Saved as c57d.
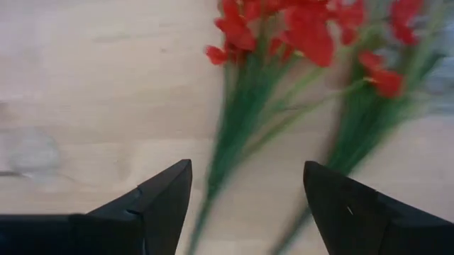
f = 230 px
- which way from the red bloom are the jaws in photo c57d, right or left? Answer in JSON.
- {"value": "left"}
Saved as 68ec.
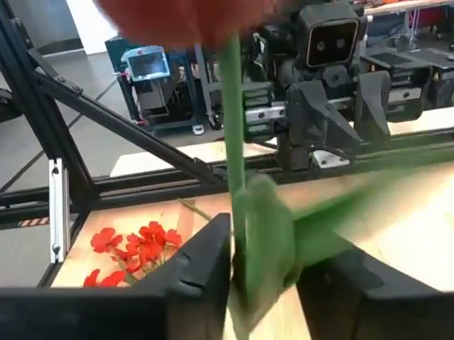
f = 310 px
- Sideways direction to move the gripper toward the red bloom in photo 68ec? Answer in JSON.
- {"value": "left"}
